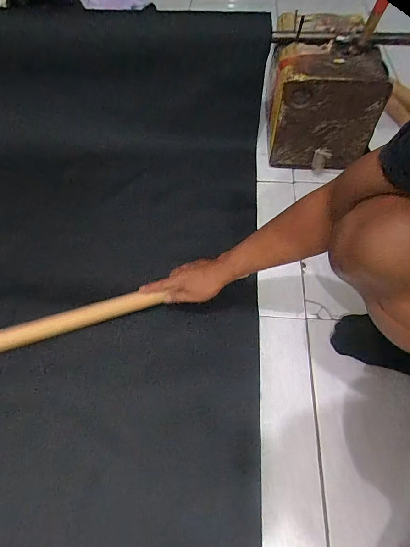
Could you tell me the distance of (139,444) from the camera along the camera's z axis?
0.587m

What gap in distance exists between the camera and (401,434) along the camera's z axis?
541 mm

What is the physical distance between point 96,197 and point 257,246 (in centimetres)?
70.7

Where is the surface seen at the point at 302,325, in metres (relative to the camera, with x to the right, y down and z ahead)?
(0.196, 0.103, 0.656)

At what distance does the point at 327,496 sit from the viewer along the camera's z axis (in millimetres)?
507

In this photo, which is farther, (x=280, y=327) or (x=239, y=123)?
(x=239, y=123)

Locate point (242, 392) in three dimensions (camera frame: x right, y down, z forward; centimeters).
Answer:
(7.3, 23.0, 63.6)

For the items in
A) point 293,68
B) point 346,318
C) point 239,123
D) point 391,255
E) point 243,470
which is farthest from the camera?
point 239,123

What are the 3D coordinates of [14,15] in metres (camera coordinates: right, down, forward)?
(-0.529, -0.715, 0.909)

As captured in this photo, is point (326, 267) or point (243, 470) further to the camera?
point (326, 267)

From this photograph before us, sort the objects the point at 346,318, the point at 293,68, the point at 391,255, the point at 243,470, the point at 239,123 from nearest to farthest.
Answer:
1. the point at 391,255
2. the point at 243,470
3. the point at 346,318
4. the point at 293,68
5. the point at 239,123

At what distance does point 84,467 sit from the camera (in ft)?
1.832

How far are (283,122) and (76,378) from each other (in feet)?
2.366

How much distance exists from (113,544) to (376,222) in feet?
1.901

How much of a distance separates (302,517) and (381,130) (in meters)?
0.887

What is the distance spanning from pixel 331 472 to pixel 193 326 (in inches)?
13.36

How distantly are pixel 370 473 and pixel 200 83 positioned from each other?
3.238ft

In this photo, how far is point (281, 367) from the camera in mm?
612

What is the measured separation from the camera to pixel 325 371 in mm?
606

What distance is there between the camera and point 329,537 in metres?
0.484

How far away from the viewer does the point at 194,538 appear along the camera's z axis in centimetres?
49.9

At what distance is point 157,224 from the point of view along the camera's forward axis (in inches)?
39.58
